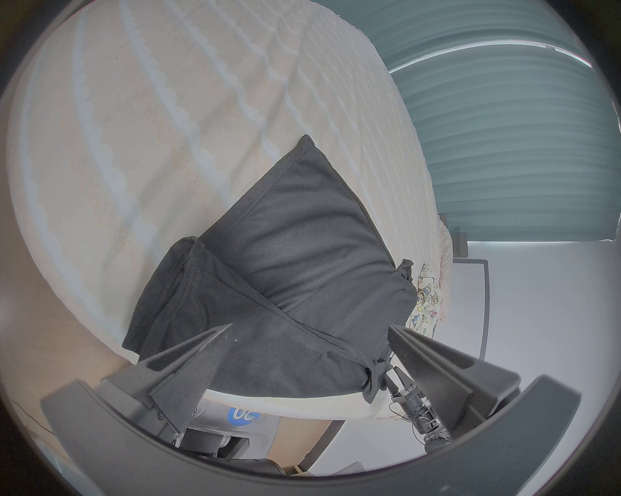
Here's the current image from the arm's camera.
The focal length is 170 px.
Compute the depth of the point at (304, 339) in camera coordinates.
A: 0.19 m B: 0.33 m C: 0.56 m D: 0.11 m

A

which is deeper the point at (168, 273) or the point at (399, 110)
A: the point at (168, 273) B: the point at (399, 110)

B

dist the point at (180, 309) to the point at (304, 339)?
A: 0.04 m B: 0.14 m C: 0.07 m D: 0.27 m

B

